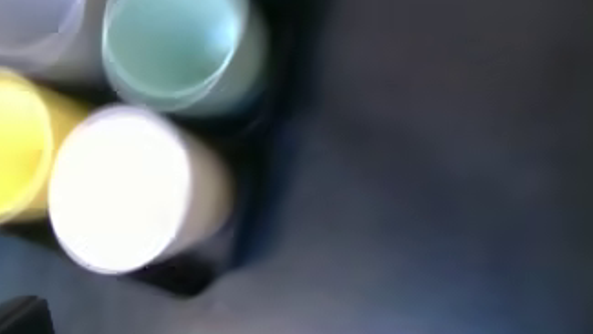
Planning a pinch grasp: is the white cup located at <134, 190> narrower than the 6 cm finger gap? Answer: no
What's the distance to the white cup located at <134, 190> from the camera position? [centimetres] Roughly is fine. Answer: 28
